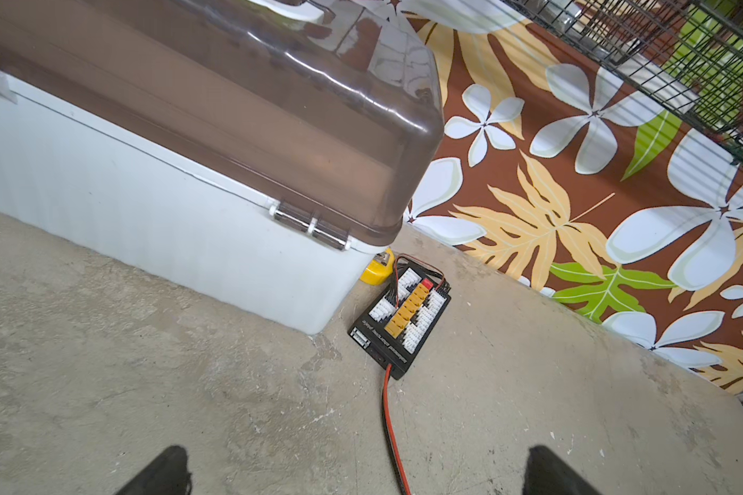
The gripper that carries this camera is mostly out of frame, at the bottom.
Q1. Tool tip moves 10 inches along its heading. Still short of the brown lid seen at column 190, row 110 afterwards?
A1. no

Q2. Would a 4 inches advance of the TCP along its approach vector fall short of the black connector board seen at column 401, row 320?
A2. yes

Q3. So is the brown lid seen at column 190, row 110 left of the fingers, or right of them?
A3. left

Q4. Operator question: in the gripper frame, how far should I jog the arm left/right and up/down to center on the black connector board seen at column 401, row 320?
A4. right by 2.0 inches / down by 5.1 inches

